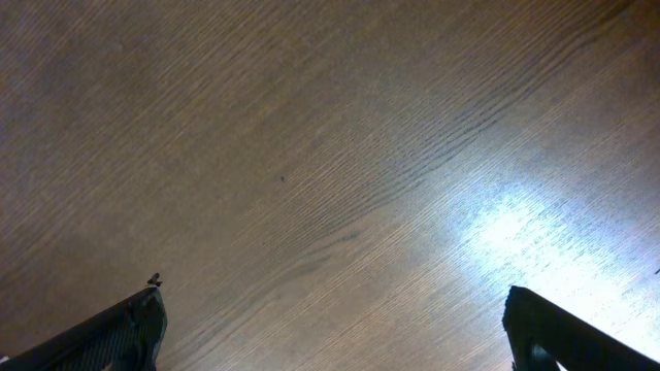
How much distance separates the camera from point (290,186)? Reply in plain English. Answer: 0.293 metres from the camera.
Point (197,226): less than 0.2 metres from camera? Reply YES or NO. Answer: NO
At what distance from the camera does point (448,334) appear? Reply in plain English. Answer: The camera is 0.337 metres from point (448,334).
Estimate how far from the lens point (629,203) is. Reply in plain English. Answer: 0.317 metres.
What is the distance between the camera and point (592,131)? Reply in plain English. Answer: That's 0.298 metres.
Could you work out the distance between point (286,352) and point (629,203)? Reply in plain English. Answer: 0.362 metres or so.
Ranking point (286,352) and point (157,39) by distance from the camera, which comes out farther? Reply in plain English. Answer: That would be point (286,352).
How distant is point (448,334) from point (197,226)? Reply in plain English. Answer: They're about 0.267 metres apart.
